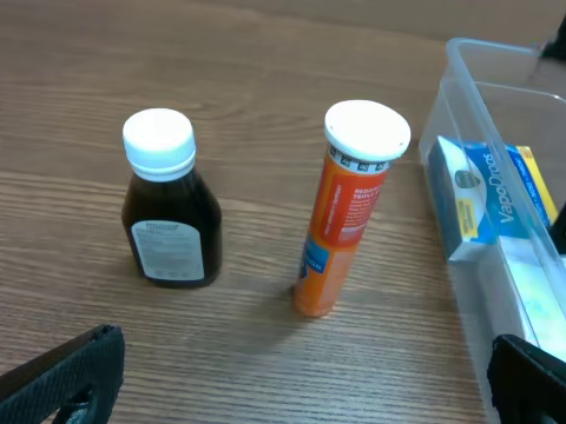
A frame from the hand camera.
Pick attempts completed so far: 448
What is the depth value of pixel <464, 113>? A rough figure will do. Say it as you would aloud. -> two hundred eighty-nine millimetres
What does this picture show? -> A dark bottle and an orange tube, both with white lids, stand on a wooden surface beside a clear plastic bin holding small boxes, with dark gripper fingers at the lower corners.
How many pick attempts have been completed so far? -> So far, 448 pick attempts have been completed.
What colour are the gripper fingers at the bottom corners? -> Black.
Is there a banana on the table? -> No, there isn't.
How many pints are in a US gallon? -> 8 pints.
How far from pixel <474, 390> is the orange tube at <347, 212>? A rough figure will do. Say it as you would aloud. -> one hundred forty-two millimetres
